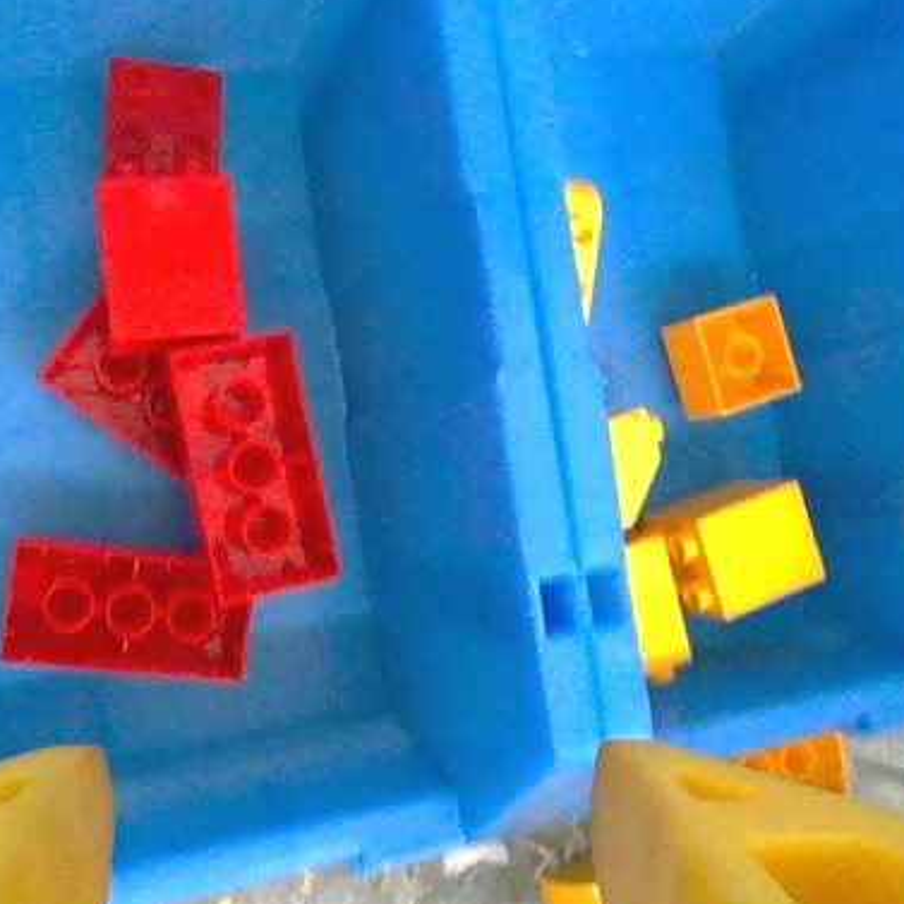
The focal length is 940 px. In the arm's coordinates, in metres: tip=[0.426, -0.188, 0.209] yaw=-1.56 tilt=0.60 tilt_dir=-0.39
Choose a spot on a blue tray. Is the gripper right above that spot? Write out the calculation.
Blue tray: at (811, 75)
Spot straight below the gripper: (190, 634)
Error right in the image ≈ 0.187 m
Error up in the image ≈ 0.169 m
Image right, in the arm's axes = (cos(yaw), sin(yaw)) = (cos(-1.56), sin(-1.56)) = (0.011, -1.000)
Image up, in the arm's axes = (-sin(yaw), cos(yaw)) = (1.000, 0.011)
Move = error right × image right + error up × image up = 0.187 × (0.011, -1.000) + 0.169 × (1.000, 0.011) = (0.171, -0.185) m
Target = tip + move = (0.426, -0.188) + (0.171, -0.185) = (0.597, -0.373) m
Length of the move = √(0.171² + (-0.185)²) = 0.252 m
Lined up (within 0.02 m)? 0.252 ≥ 0.02, so no
